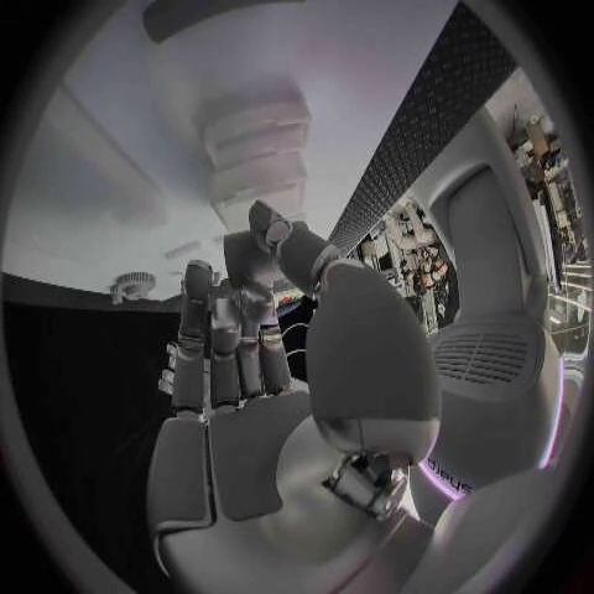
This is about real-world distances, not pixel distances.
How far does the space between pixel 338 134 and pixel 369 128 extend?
24mm

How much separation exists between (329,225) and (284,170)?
149 mm

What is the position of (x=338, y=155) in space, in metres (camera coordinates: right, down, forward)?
(0.037, -0.090, 0.112)

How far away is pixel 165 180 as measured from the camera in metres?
0.085

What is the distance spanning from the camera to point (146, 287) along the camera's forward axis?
0.646ft

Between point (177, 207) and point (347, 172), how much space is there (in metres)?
0.153

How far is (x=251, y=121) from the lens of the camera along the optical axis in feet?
0.221

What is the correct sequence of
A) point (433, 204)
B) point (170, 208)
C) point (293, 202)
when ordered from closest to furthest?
point (170, 208)
point (293, 202)
point (433, 204)

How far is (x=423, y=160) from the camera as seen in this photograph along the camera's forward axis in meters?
0.126

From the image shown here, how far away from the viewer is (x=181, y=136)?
6.5 centimetres

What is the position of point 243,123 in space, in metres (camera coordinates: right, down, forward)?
(-0.026, -0.073, 0.067)

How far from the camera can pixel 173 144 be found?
0.067 m

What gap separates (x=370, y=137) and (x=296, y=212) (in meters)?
0.099

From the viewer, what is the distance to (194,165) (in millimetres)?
87

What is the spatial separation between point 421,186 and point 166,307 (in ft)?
2.258

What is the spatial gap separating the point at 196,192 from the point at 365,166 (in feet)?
0.487

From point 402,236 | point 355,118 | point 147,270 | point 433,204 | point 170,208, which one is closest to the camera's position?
point 355,118

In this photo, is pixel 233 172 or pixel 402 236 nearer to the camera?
pixel 233 172

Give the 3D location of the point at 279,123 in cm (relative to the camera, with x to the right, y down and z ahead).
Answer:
(-0.7, -7.2, 6.8)

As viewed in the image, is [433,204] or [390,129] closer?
[390,129]

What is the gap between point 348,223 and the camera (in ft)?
0.842

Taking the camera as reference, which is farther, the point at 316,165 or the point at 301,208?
the point at 301,208

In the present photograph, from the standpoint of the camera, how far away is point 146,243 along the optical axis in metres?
0.134
